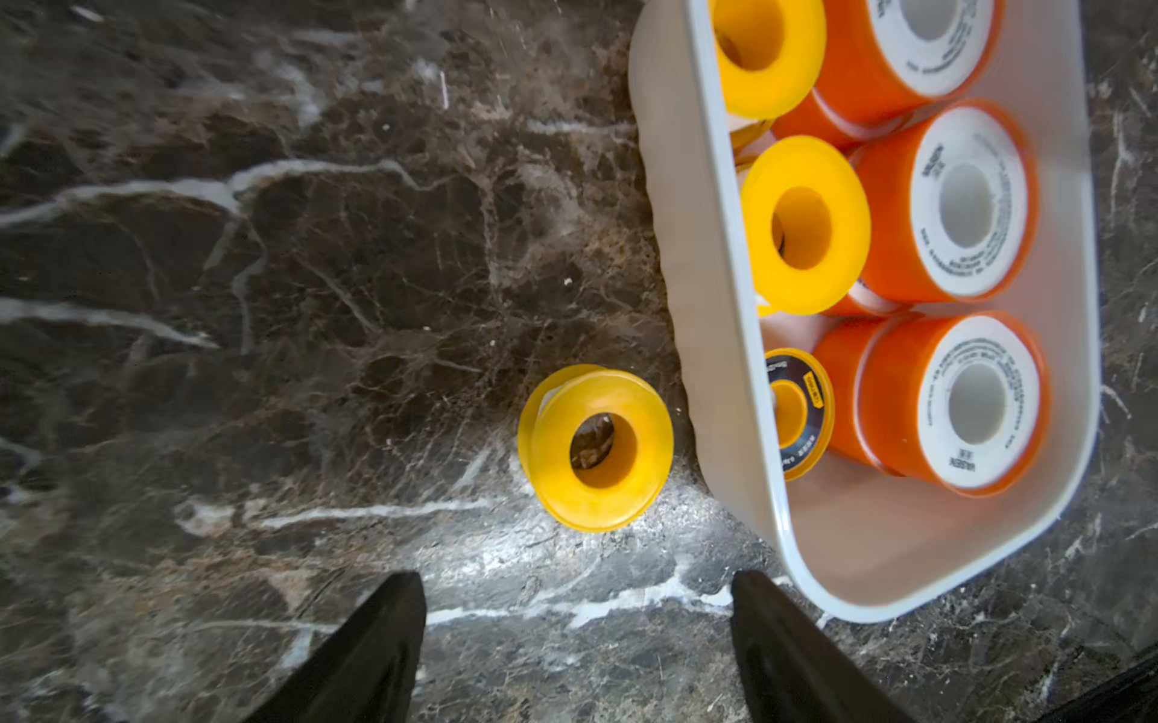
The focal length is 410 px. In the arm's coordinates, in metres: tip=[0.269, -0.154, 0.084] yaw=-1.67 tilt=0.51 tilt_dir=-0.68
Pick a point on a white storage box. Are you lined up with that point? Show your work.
White storage box: at (878, 540)
Spot straight below the gripper: (521, 482)
Gap right in the image ≈ 0.142 m
Gap up in the image ≈ -0.024 m
Image right, in the arm's axes = (cos(yaw), sin(yaw)) = (cos(-1.67), sin(-1.67)) = (-0.099, -0.995)
Image up, in the arm's axes = (-sin(yaw), cos(yaw)) = (0.995, -0.099)
Move = gap right × image right + gap up × image up = 0.142 × (-0.099, -0.995) + (-0.024) × (0.995, -0.099) = (-0.038, -0.139) m
Goal = tip + move = (0.269, -0.154) + (-0.038, -0.139) = (0.231, -0.293) m
Length of the move = √((-0.038)² + (-0.139)²) = 0.144 m
Lined up (within 0.02 m)? 0.144 ≥ 0.02, so no
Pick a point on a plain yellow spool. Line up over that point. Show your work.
Plain yellow spool: at (597, 498)
Spot straight below the gripper: (521, 482)
Gap right in the image ≈ 0.023 m
Gap up in the image ≈ 0.000 m
Image right, in the arm's axes = (cos(yaw), sin(yaw)) = (cos(-1.67), sin(-1.67)) = (-0.099, -0.995)
Image up, in the arm's axes = (-sin(yaw), cos(yaw)) = (0.995, -0.099)
Move = gap right × image right + gap up × image up = 0.023 × (-0.099, -0.995) + 0.000 × (0.995, -0.099) = (-0.002, -0.023) m
Goal = tip + move = (0.269, -0.154) + (-0.002, -0.023) = (0.267, -0.177) m
Length of the move = √((-0.002)² + (-0.023)²) = 0.023 m
Lined up to begin with (within 0.02 m)? 0.023 ≥ 0.02, so no
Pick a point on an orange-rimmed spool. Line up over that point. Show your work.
Orange-rimmed spool: at (955, 380)
Spot straight below the gripper: (521, 482)
Gap right in the image ≈ 0.167 m
Gap up in the image ≈ 0.039 m
Image right, in the arm's axes = (cos(yaw), sin(yaw)) = (cos(-1.67), sin(-1.67)) = (-0.099, -0.995)
Image up, in the arm's axes = (-sin(yaw), cos(yaw)) = (0.995, -0.099)
Move = gap right × image right + gap up × image up = 0.167 × (-0.099, -0.995) + 0.039 × (0.995, -0.099) = (0.022, -0.170) m
Goal = tip + move = (0.269, -0.154) + (0.022, -0.170) = (0.291, -0.324) m
Length of the move = √(0.022² + (-0.170)²) = 0.171 m
Lined up to begin with (within 0.02 m)? 0.171 ≥ 0.02, so no
